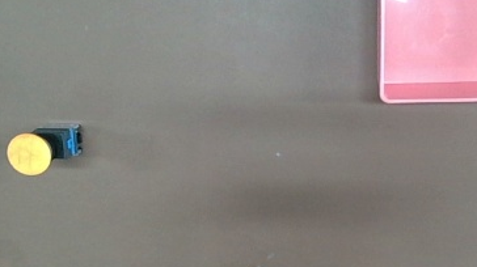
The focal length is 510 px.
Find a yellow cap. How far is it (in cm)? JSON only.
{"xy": [30, 152], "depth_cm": 45.5}
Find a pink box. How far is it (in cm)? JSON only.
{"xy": [464, 34], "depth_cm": 49.8}
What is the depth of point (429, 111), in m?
0.517
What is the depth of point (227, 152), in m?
0.530
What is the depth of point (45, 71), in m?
0.514
